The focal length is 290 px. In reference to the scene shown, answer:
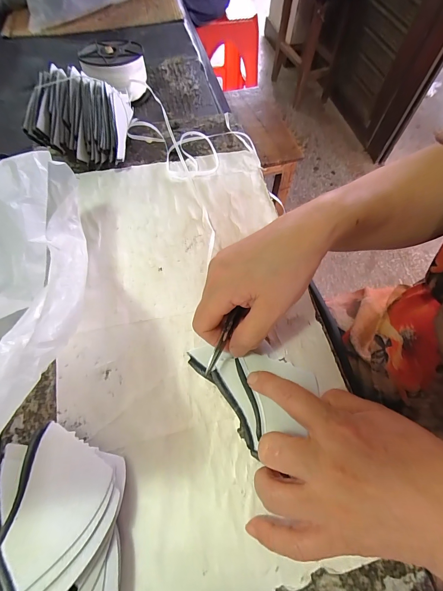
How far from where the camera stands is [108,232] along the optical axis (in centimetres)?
33.9

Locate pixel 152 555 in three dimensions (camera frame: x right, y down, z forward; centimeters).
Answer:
(-4.9, 18.3, 20.8)

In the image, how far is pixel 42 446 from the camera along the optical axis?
21.9cm

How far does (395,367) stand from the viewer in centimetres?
32.6

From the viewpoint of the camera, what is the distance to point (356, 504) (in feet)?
0.560

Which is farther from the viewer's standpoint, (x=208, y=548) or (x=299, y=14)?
(x=299, y=14)

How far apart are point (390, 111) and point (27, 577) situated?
69.02 inches

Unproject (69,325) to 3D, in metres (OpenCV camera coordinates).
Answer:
(-0.093, 0.018, 0.180)

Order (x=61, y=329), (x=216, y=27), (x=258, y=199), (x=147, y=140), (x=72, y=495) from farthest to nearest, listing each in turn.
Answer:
(x=216, y=27) > (x=147, y=140) > (x=258, y=199) > (x=72, y=495) > (x=61, y=329)

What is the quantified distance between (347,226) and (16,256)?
244 millimetres

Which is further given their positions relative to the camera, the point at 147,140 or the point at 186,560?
the point at 147,140

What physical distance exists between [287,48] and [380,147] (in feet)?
2.869

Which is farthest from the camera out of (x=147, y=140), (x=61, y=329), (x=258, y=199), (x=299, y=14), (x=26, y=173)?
(x=299, y=14)

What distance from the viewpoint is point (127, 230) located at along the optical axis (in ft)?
1.124

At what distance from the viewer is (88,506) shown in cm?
19.3

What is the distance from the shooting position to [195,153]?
0.408 m

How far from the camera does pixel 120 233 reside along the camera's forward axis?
0.340 meters

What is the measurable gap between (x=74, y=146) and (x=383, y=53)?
169.2 centimetres

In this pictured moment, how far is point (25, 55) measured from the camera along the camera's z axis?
56.3cm

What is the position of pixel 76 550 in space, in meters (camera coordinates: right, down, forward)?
(-0.087, 0.154, 0.178)

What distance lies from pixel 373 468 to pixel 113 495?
0.171m

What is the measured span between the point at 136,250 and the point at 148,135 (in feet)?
0.672

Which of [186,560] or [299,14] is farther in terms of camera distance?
[299,14]
